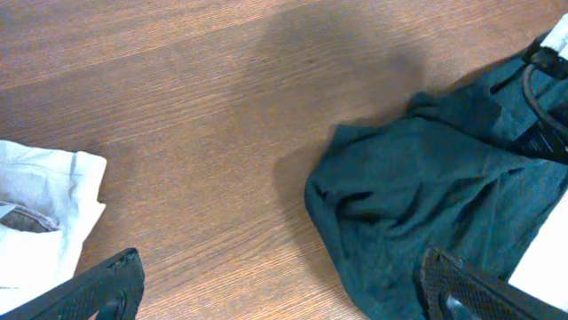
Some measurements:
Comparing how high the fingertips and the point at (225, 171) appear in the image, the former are lower.
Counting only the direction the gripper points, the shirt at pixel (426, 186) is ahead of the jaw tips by 222 millimetres.
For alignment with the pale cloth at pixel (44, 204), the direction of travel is left.
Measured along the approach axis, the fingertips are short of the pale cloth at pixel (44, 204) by 157 millimetres.
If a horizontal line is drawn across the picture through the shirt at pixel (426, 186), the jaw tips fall below it.
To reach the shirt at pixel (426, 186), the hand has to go right.
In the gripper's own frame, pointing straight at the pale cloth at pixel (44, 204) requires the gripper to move down.
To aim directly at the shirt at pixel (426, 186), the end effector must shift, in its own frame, down.
